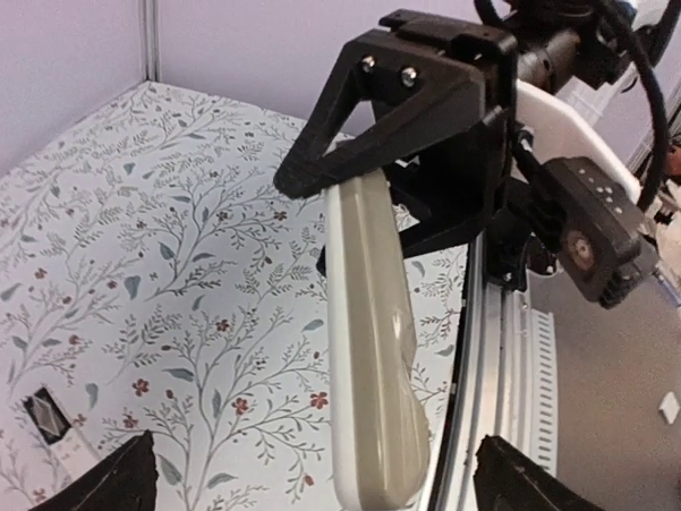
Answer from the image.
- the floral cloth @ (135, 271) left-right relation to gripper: Left
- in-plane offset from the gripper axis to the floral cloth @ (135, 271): Left by 8.1in / down by 3.7in
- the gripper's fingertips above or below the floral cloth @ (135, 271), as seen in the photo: Below
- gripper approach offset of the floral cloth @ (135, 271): 11.9in
